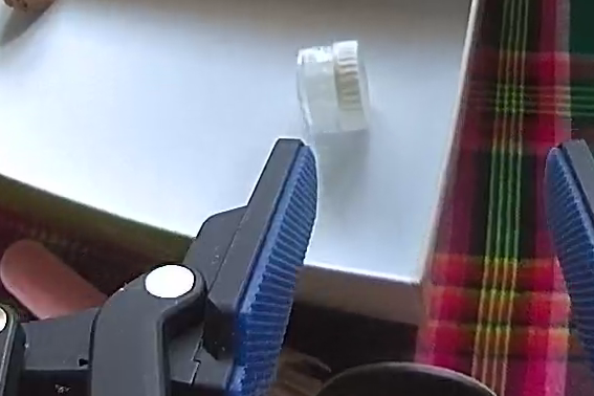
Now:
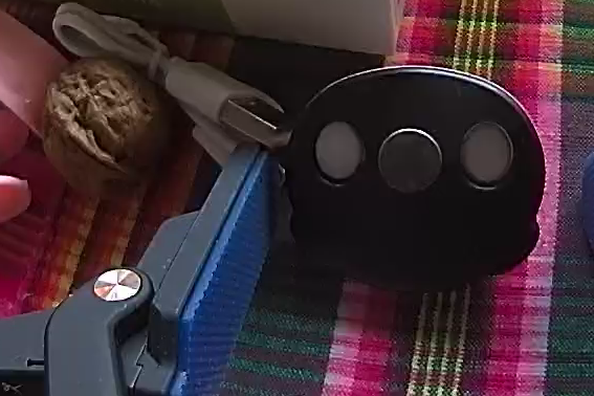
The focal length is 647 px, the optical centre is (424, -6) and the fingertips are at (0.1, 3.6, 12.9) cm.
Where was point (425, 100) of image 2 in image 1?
[432, 388]
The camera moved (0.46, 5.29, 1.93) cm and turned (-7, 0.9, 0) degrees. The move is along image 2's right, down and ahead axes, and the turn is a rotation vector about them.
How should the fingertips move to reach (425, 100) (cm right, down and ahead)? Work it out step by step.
Match in image 1: (432, 388)
Lens distortion: too large to triangulate
Depth: about 10.5 cm
Right of the camera = (x - centre x) * depth / focal length = (425 - 424) * 10.5 / 647 = 0.0 cm
Down from the camera = (y - centre y) * depth / focal length = (100 - (-6)) * 10.5 / 647 = 1.7 cm
Offset = (right, down, depth) - fingertips = (0.0, 1.7, 10.5) - (0.1, 3.6, 12.9) = (-0.1, -1.9, -2.4) cm
Between the fingers? no
